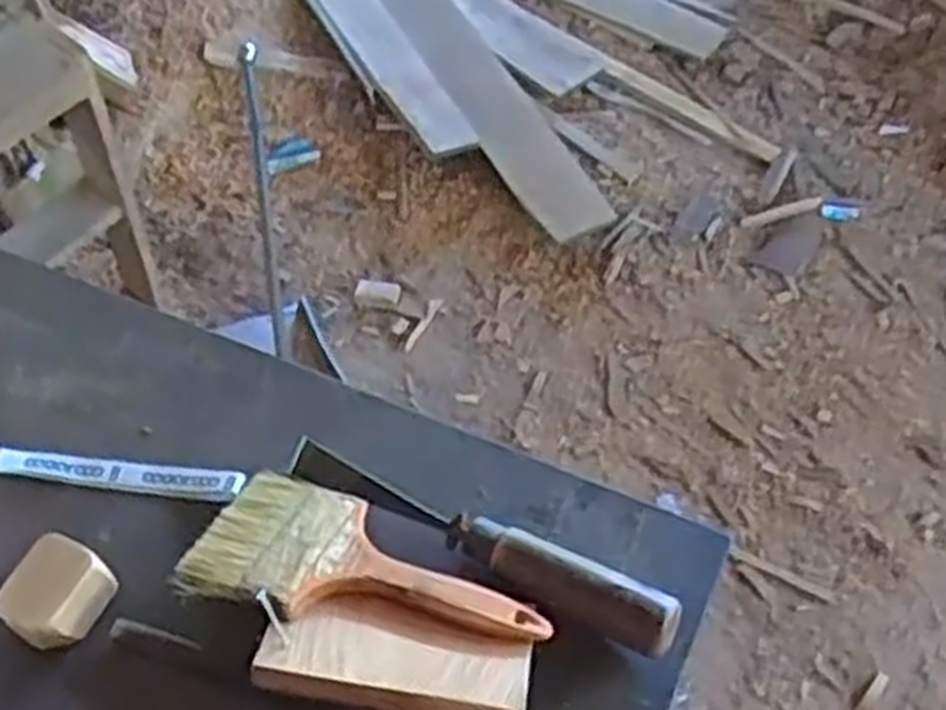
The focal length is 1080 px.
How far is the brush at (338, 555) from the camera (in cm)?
57.3
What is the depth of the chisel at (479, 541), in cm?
57.9
